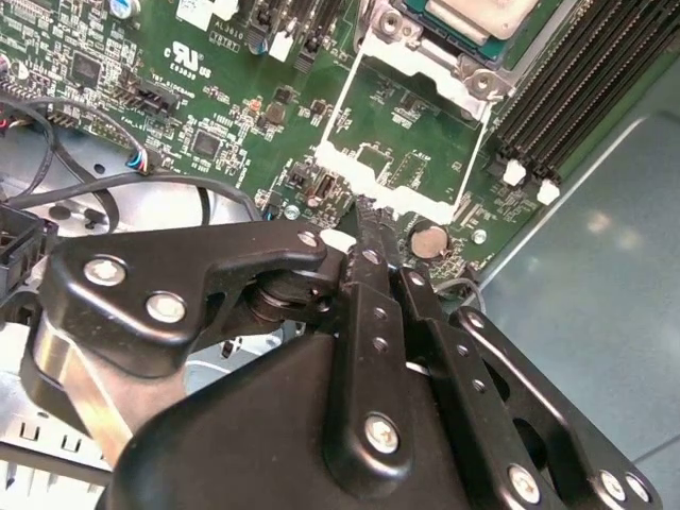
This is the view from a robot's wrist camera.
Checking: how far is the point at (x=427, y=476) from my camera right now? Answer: Around 7 cm
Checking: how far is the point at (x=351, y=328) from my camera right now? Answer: Around 8 cm
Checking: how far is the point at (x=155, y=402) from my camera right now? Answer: Around 6 cm
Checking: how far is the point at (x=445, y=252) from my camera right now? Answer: Around 23 cm
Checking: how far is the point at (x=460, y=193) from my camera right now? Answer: Around 21 cm
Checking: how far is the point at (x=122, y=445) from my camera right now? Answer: Around 6 cm
